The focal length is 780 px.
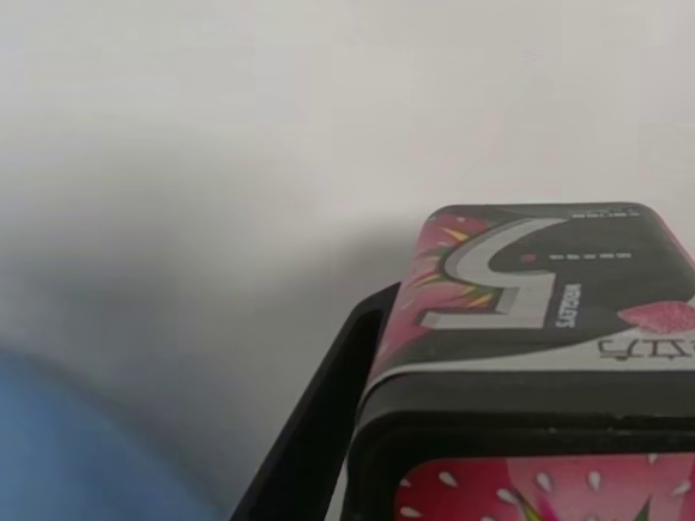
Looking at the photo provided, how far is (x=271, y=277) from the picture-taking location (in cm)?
19.8

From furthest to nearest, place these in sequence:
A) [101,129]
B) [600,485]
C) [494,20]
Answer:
[101,129] > [494,20] > [600,485]

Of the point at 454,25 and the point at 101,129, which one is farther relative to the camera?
the point at 101,129

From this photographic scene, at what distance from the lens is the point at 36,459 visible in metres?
0.218

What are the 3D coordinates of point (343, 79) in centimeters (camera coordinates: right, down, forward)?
(0.0, -4.1, 18.2)

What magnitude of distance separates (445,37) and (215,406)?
0.361 ft

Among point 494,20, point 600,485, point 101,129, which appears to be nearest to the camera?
point 600,485

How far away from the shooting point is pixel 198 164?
7.67 inches

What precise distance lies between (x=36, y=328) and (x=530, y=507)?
170 millimetres

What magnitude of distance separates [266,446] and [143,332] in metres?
0.043

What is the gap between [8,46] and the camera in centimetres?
19.8

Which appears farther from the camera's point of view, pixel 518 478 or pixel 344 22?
pixel 344 22

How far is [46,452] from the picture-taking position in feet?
0.711

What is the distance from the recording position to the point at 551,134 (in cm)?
17.4

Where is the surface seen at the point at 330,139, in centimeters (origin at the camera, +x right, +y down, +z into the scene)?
(-0.3, -2.8, 18.6)

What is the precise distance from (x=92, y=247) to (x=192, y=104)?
0.148 feet

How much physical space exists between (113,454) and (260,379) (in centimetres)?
4.5

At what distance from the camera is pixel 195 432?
21.3 cm

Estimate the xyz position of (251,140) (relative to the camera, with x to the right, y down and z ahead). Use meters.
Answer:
(-0.021, -0.028, 0.190)

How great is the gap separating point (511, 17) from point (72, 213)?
116mm

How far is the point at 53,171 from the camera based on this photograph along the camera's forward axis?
203 mm

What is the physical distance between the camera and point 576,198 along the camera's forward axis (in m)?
0.176

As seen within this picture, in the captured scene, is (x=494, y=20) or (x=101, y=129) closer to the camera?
(x=494, y=20)
